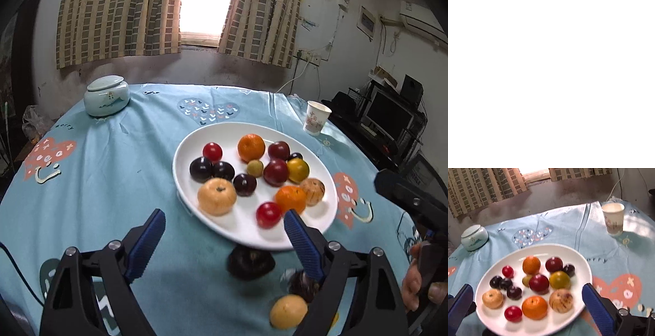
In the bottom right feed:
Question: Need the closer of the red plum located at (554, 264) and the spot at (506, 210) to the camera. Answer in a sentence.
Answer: Of the red plum located at (554, 264) and the spot at (506, 210), the lower depth value goes to the red plum located at (554, 264).

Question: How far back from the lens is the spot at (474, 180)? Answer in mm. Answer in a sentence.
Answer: Seen from the camera, the spot at (474, 180) lies at a depth of 846 mm.

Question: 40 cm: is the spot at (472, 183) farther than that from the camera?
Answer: Yep

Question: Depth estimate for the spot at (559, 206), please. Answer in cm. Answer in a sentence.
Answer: The distance between the lens and the spot at (559, 206) is 108.1 cm.

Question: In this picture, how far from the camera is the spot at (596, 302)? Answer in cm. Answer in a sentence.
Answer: The camera sees the spot at (596, 302) at a depth of 9.1 cm.

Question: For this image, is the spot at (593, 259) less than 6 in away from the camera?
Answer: Nope

